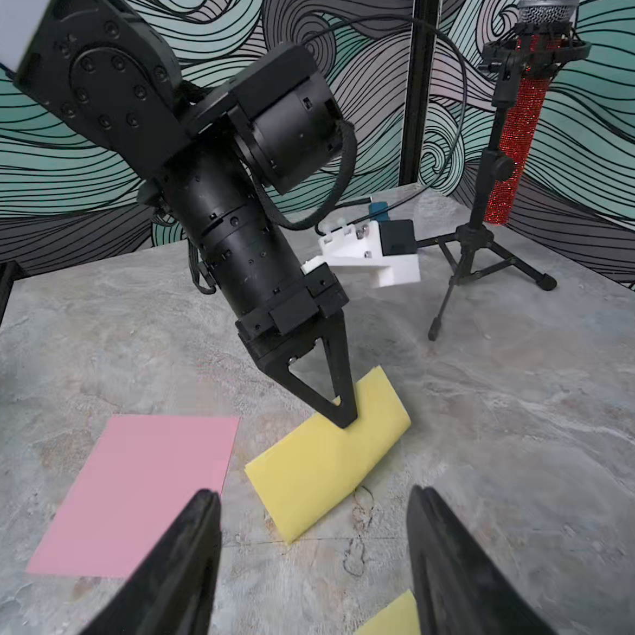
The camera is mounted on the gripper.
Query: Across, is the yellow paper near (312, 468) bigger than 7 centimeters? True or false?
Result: False
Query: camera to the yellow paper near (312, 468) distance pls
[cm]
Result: 25.2
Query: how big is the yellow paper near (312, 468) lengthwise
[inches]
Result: 4.7
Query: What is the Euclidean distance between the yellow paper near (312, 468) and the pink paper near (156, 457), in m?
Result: 0.141
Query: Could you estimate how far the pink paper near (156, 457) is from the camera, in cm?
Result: 30.6
